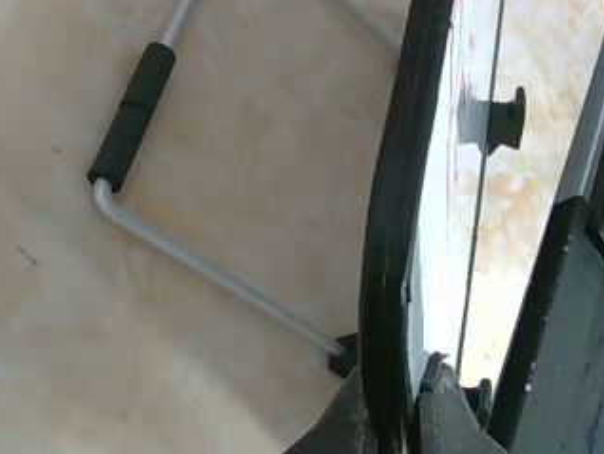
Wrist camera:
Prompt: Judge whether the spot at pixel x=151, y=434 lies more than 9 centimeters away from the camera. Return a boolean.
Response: True

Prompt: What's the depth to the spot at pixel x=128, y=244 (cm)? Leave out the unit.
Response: 22.9

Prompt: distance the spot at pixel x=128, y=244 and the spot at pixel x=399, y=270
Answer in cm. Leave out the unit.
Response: 15.9

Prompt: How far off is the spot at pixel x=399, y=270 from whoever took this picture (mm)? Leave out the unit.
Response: 83

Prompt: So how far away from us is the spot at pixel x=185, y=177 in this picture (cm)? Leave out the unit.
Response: 25.0

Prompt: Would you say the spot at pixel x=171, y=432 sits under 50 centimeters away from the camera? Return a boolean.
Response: True

